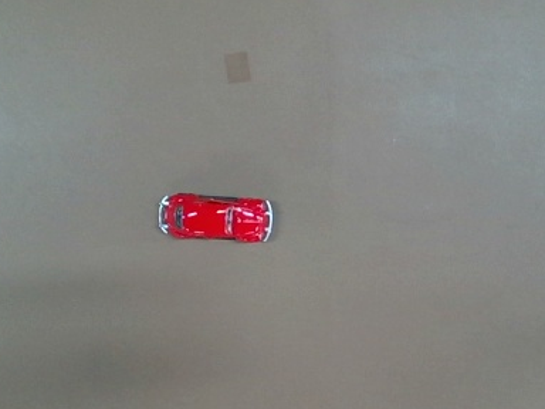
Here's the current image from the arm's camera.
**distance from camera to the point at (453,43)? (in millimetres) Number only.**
570

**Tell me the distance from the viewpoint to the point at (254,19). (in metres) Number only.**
0.572

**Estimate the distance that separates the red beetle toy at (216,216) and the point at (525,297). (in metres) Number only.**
0.345

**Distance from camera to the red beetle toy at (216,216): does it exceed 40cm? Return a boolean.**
True

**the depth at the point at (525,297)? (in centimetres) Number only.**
58.6

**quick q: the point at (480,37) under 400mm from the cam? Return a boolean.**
False

